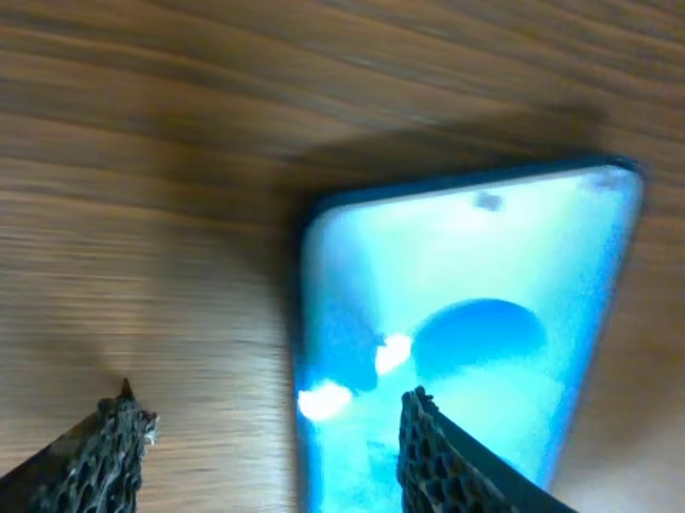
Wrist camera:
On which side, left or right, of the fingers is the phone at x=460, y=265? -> Right.
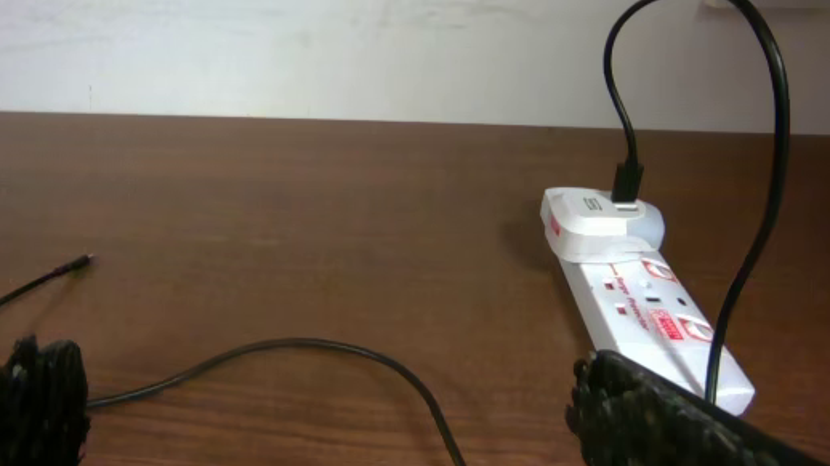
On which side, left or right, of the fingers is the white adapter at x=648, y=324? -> Right.
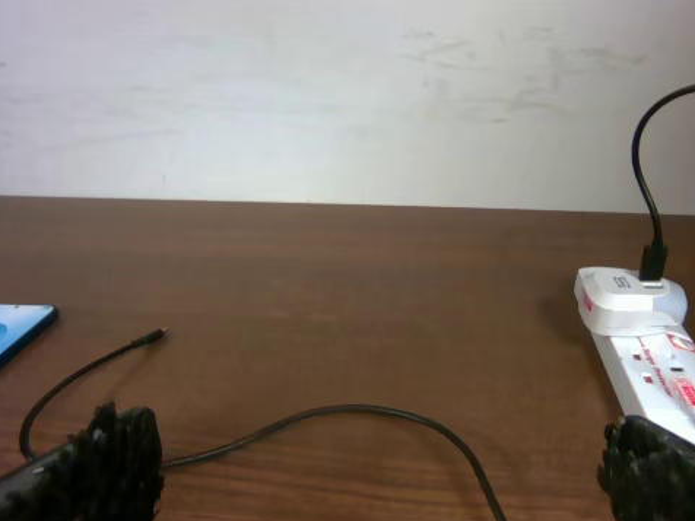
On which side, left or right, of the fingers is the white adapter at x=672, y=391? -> Right.
